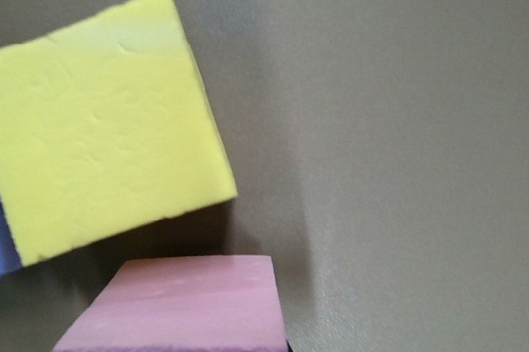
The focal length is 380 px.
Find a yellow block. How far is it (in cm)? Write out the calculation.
Pixel: (90, 115)
Edge pixels: (60, 29), (131, 228)
Apparent size = √((131 - 60)² + (228 - 29)²) = 211 px
Physical size ≈ 5.9 cm
Depth = focal length · physical size / apparent size = 380 · 5.9 / 211 = 10.6 cm
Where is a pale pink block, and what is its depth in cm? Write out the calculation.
Pixel: (178, 347)
Edge pixels: (57, 343), (285, 343)
Apparent size = 285 - 57 = 228 px
Physical size ≈ 5.8 cm
Depth = focal length · physical size / apparent size = 380 · 5.8 / 228 = 9.7 cm
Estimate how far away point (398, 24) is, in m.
0.159
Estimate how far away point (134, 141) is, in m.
0.107
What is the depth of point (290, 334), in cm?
16.8
